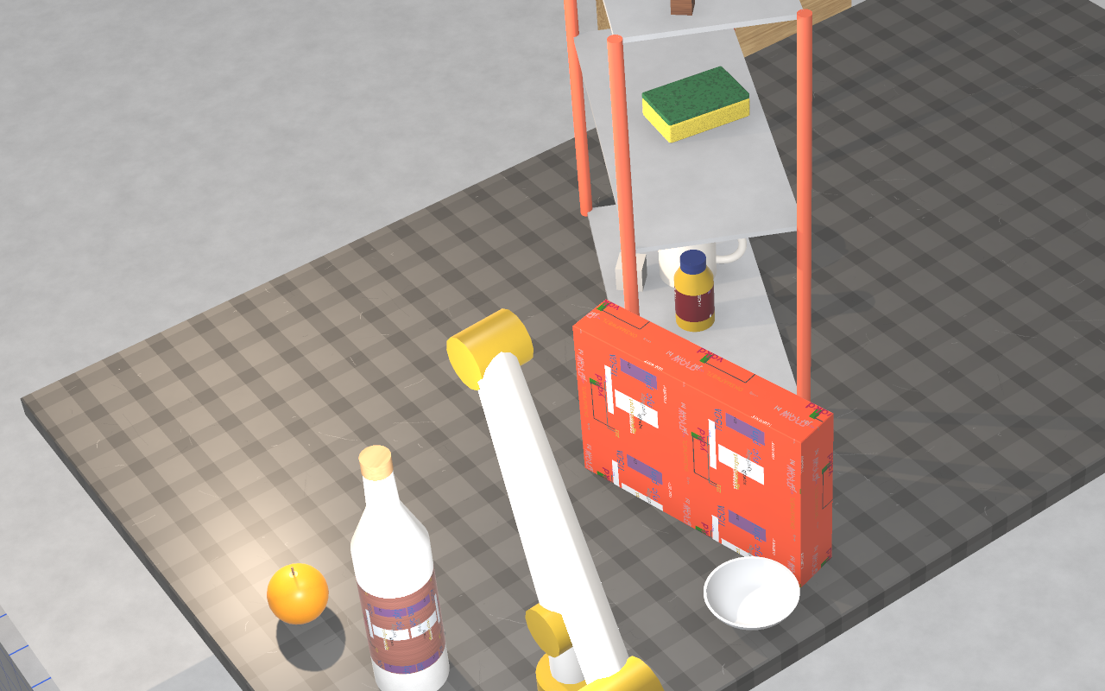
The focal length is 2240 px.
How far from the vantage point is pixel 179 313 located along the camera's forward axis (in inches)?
163.83

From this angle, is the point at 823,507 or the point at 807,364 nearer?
the point at 823,507

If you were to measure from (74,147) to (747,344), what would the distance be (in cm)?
237.2

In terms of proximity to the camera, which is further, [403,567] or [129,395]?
[129,395]

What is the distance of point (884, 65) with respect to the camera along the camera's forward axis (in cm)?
299.9

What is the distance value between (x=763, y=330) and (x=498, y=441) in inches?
25.42

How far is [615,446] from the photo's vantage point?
239.3cm

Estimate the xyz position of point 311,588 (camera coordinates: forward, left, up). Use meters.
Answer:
(2.284, 0.246, -0.248)

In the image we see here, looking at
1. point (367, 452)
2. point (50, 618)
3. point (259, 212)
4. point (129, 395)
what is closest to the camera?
point (367, 452)

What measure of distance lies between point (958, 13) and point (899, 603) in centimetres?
95.5

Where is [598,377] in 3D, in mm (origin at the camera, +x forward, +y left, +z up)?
(2344, -48, -34)

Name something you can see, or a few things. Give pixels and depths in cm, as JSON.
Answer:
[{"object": "sponge", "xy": [696, 104], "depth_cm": 245.2}, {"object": "bowl", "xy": [751, 592], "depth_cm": 229.9}]

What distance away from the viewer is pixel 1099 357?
8.316 ft

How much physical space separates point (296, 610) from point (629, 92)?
70.1 centimetres

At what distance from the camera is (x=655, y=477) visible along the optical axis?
237.4 centimetres

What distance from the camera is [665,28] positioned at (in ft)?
7.07

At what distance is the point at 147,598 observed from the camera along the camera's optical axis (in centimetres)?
362.1

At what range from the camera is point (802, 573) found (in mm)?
2291
